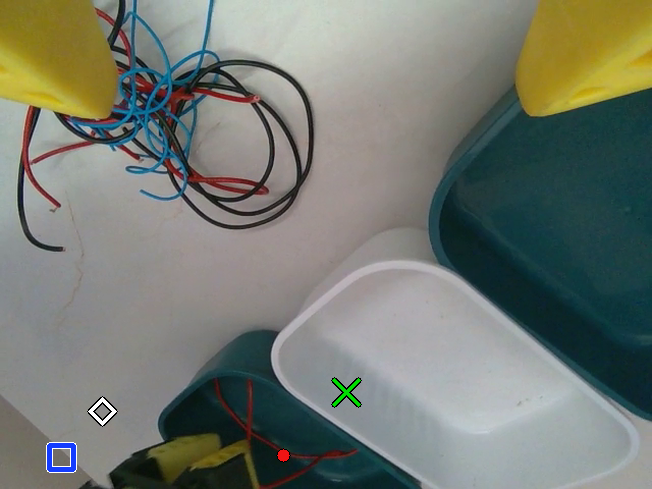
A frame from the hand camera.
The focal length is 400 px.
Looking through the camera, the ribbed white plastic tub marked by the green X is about 33.3 centimetres away.
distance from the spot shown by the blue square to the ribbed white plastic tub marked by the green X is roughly 56.1 centimetres
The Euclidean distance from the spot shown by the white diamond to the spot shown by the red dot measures 23.9 centimetres.
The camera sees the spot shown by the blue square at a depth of 62.3 centimetres.
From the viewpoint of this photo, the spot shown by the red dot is 44.5 centimetres away.
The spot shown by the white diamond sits 49.6 centimetres from the camera.
